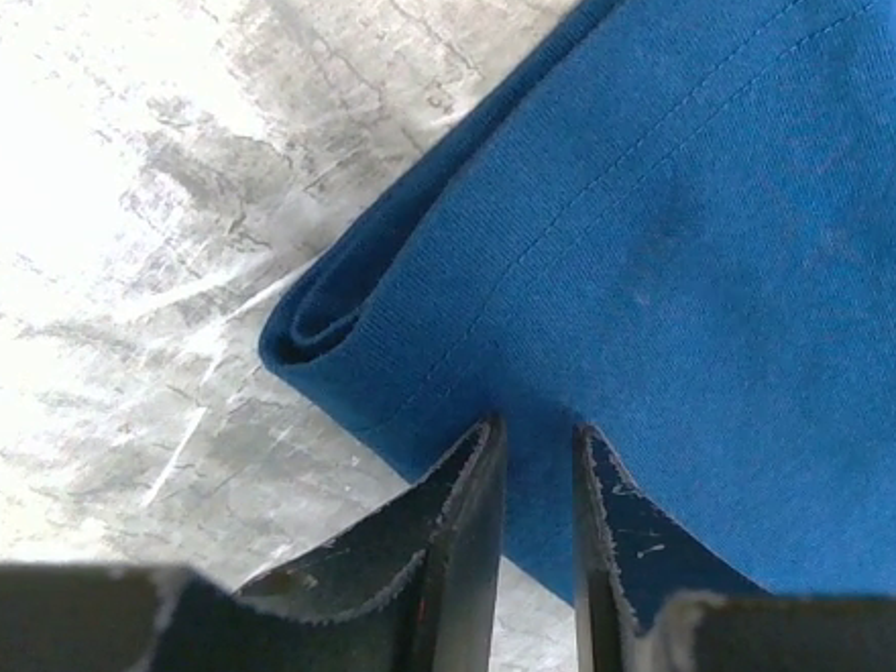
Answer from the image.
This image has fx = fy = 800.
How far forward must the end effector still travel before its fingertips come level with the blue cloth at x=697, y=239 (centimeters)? ~2.7 cm
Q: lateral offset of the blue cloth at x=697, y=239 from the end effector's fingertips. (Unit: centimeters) Right by 2.9 cm
